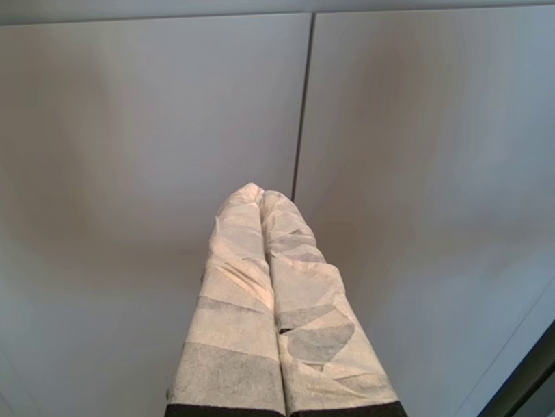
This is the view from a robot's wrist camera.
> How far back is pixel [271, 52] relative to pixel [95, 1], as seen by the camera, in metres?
Depth-wise, pixel [271, 52] exceeds pixel [95, 1] by 0.060 m.
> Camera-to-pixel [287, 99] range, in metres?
The depth of pixel [287, 99] is 0.494 m.
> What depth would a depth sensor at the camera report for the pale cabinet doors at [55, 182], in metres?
Looking through the camera, the pale cabinet doors at [55, 182] is about 0.499 m away.
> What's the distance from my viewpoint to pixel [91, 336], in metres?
The estimated depth of pixel [91, 336] from the camera is 0.700 m.
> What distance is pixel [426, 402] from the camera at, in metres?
Measured from the camera, pixel [426, 402] is 1.075 m away.
